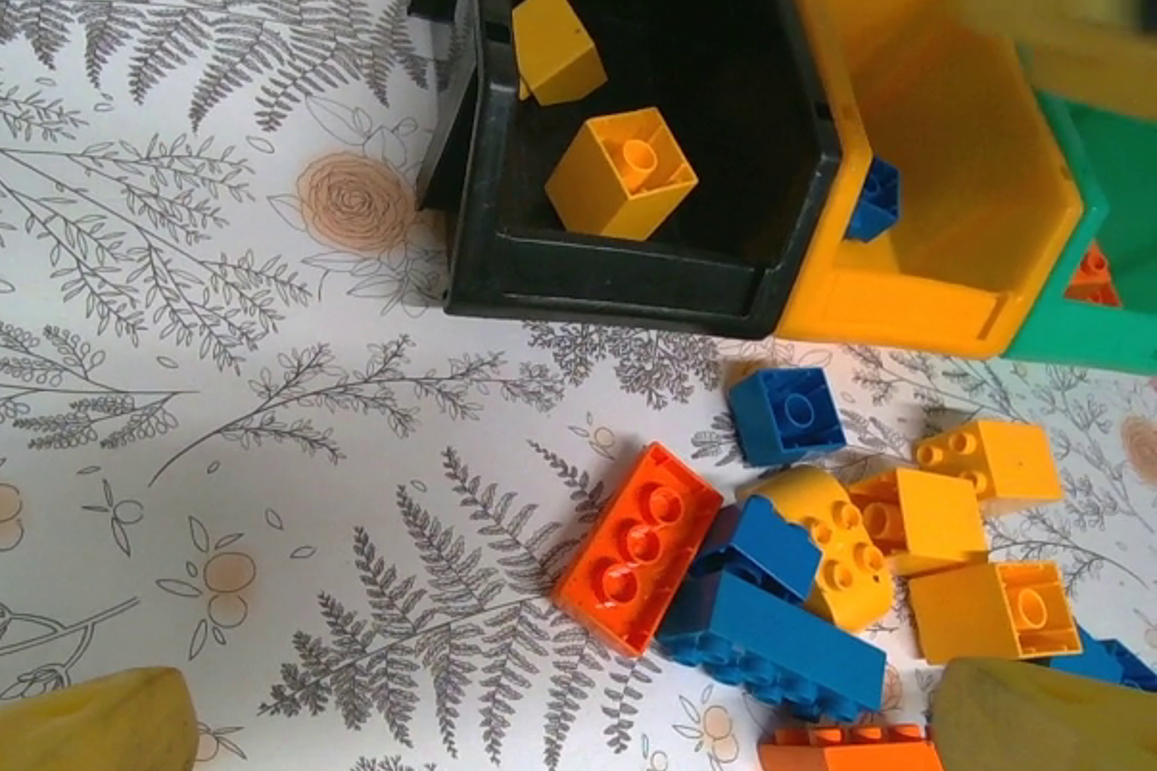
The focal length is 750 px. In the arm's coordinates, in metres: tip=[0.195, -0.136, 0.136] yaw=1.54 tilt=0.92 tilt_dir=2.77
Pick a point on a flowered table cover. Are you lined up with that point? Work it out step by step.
Flowered table cover: at (229, 461)
Going straight down, the gripper lands at: (373, 718)
Error right in the image ≈ -0.046 m
Error up in the image ≈ 0.068 m
Image right, in the arm's axes = (cos(yaw), sin(yaw)) = (cos(1.54), sin(1.54)) = (0.031, 1.000)
Image up, in the arm's axes = (-sin(yaw), cos(yaw)) = (-1.000, 0.031)
Move = error right × image right + error up × image up = -0.046 × (0.031, 1.000) + 0.068 × (-1.000, 0.031) = (-0.069, -0.044) m
Goal = tip + move = (0.195, -0.136) + (-0.069, -0.044) = (0.126, -0.180) m
Length of the move = √((-0.069)² + (-0.044)²) = 0.082 m
Lined up (within 0.02 m)? 0.082 ≥ 0.02, so no
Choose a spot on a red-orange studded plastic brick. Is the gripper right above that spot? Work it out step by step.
Red-orange studded plastic brick: at (616, 589)
Going straight down, the gripper lands at: (373, 718)
Error right in the image ≈ 0.071 m
Error up in the image ≈ 0.037 m
Image right, in the arm's axes = (cos(yaw), sin(yaw)) = (cos(1.54), sin(1.54)) = (0.031, 1.000)
Image up, in the arm's axes = (-sin(yaw), cos(yaw)) = (-1.000, 0.031)
Move = error right × image right + error up × image up = 0.071 × (0.031, 1.000) + 0.037 × (-1.000, 0.031) = (-0.035, 0.072) m
Goal = tip + move = (0.195, -0.136) + (-0.035, 0.072) = (0.160, -0.064) m
Length of the move = √((-0.035)² + 0.072²) = 0.080 m
Lined up (within 0.02 m)? 0.080 ≥ 0.02, so no
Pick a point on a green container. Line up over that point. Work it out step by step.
Green container: at (1108, 148)
Going straight down, the gripper lands at: (373, 718)
Error right in the image ≈ 0.343 m
Error up in the image ≈ 0.270 m
Image right, in the arm's axes = (cos(yaw), sin(yaw)) = (cos(1.54), sin(1.54)) = (0.031, 1.000)
Image up, in the arm's axes = (-sin(yaw), cos(yaw)) = (-1.000, 0.031)
Move = error right × image right + error up × image up = 0.343 × (0.031, 1.000) + 0.270 × (-1.000, 0.031) = (-0.259, 0.351) m
Goal = tip + move = (0.195, -0.136) + (-0.259, 0.351) = (-0.064, 0.215) m
Length of the move = √((-0.259)² + 0.351²) = 0.436 m
Lined up before moving (within 0.02 m)? 0.436 ≥ 0.02, so no
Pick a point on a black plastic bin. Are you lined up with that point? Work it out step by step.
Black plastic bin: at (703, 43)
Going straight down, the gripper lands at: (373, 718)
Error right in the image ≈ 0.102 m
Error up in the image ≈ 0.249 m
Image right, in the arm's axes = (cos(yaw), sin(yaw)) = (cos(1.54), sin(1.54)) = (0.031, 1.000)
Image up, in the arm's axes = (-sin(yaw), cos(yaw)) = (-1.000, 0.031)
Move = error right × image right + error up × image up = 0.102 × (0.031, 1.000) + 0.249 × (-1.000, 0.031) = (-0.246, 0.110) m
Goal = tip + move = (0.195, -0.136) + (-0.246, 0.110) = (-0.051, -0.026) m
Length of the move = √((-0.246)² + 0.110²) = 0.269 m
Lined up (within 0.02 m)? 0.269 ≥ 0.02, so no
